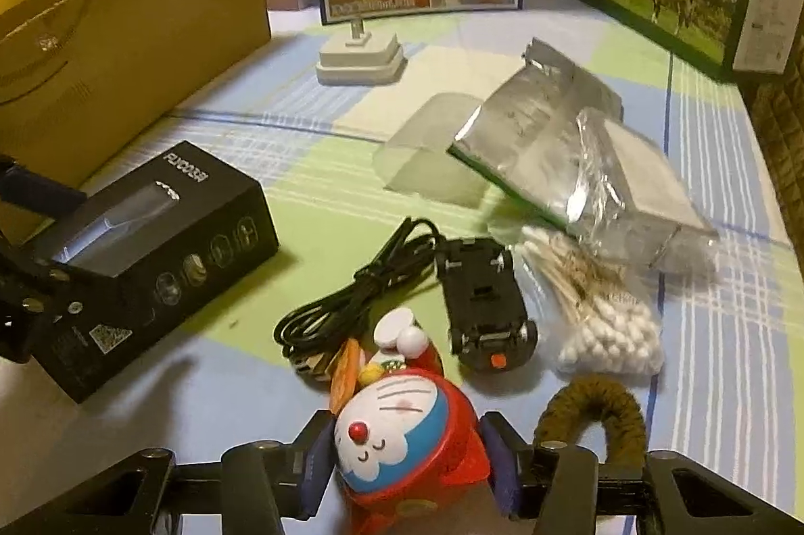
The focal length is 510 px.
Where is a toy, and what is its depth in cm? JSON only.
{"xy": [410, 449], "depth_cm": 11.4}
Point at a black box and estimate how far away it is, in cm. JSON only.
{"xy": [177, 230], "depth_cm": 19.5}
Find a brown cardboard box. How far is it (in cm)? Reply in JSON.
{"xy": [64, 77], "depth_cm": 26.1}
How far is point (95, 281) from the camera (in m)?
0.16
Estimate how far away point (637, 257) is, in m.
0.20
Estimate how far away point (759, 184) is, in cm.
28.1
